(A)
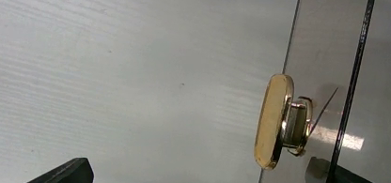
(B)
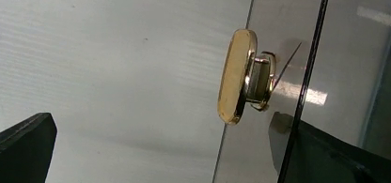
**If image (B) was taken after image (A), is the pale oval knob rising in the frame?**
Yes

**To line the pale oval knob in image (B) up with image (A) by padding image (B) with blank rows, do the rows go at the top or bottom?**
Top

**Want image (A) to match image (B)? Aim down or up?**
Down

